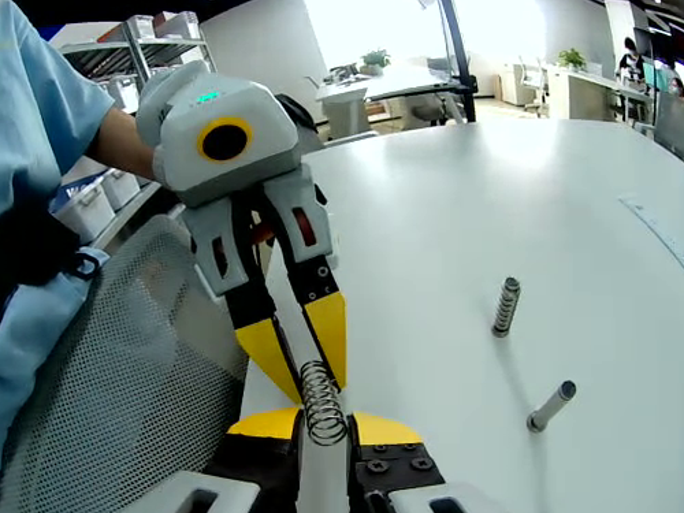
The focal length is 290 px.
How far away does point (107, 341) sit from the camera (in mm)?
182

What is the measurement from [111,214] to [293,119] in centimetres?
108.1

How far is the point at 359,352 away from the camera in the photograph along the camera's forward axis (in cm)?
24.1

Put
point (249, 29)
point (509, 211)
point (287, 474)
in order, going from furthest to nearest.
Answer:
point (249, 29), point (509, 211), point (287, 474)

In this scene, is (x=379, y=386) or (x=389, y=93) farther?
(x=389, y=93)

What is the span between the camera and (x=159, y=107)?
118 mm

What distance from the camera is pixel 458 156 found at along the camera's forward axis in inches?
19.99

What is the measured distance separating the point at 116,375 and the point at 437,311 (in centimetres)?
29.2

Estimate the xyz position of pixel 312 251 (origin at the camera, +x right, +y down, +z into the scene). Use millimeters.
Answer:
(-15, -3, 152)

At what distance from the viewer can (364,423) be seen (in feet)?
0.317

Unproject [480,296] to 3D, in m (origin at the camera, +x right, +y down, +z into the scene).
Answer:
(0.134, 0.036, 0.254)

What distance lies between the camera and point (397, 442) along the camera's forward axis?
0.264ft

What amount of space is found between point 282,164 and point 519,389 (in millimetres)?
230

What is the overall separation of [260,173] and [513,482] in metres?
0.258

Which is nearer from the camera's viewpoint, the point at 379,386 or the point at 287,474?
the point at 287,474

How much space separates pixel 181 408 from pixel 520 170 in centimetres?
58.4

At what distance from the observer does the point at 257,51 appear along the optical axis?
3585 mm

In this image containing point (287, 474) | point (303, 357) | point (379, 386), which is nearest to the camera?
point (287, 474)

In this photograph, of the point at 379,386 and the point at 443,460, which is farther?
the point at 379,386

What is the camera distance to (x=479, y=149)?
518mm

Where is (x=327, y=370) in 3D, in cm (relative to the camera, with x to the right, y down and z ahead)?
(-0.7, 5.7, 13.9)

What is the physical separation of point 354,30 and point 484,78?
6.919 ft

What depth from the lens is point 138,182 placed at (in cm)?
152.7
